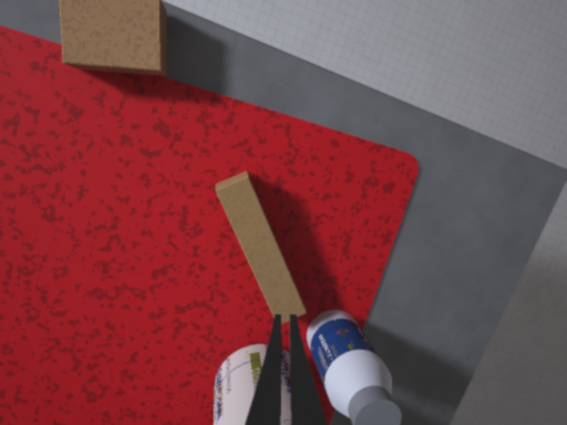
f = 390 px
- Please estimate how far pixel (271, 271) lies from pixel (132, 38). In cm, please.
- Approx. 18 cm
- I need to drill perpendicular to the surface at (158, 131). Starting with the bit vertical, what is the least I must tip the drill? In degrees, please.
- Approx. 0 deg
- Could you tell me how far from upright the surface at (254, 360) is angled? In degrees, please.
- Approx. 0 deg
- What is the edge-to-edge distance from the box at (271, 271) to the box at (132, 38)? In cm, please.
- Approx. 8 cm
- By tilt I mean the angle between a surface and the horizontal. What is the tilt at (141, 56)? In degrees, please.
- Approx. 0 deg
